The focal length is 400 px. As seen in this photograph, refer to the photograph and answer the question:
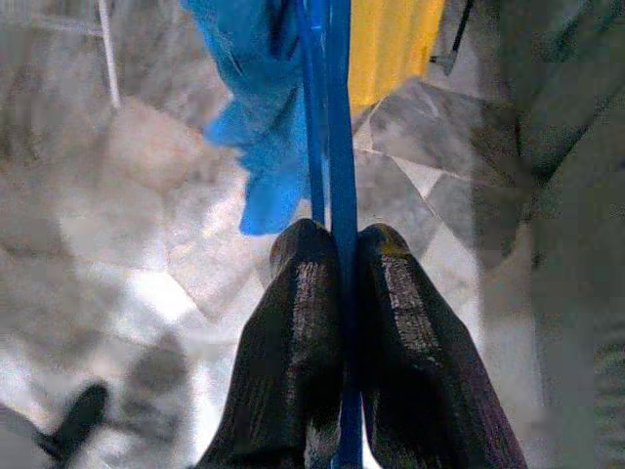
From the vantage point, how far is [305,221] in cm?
8.5

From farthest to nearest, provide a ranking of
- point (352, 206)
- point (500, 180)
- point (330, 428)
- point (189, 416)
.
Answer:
point (500, 180), point (189, 416), point (352, 206), point (330, 428)

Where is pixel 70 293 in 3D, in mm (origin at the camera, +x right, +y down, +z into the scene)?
(-516, 140, 835)

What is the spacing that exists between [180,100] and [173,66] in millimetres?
133

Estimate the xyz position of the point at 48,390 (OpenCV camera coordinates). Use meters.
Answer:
(-0.502, 0.309, 0.744)

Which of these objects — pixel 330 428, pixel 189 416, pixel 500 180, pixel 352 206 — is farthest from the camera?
pixel 500 180

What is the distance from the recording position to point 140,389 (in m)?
0.747

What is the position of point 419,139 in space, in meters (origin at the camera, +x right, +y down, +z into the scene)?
(0.273, -0.227, 1.011)

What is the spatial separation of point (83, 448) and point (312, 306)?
2.748ft

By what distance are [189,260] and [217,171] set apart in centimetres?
23.6

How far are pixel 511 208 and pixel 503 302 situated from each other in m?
0.228

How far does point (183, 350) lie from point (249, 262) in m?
0.223

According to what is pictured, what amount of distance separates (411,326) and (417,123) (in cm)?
104.6

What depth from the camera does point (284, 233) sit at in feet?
0.288

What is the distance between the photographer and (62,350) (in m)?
0.780

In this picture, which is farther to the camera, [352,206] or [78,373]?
[78,373]

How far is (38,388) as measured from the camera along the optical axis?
746 mm

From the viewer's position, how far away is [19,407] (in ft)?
2.389

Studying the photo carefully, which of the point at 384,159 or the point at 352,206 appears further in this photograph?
the point at 384,159

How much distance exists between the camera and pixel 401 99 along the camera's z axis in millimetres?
1075

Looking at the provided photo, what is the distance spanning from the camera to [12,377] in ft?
2.480

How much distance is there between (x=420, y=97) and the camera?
1.077 m

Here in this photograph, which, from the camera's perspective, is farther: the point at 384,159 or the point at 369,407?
the point at 384,159
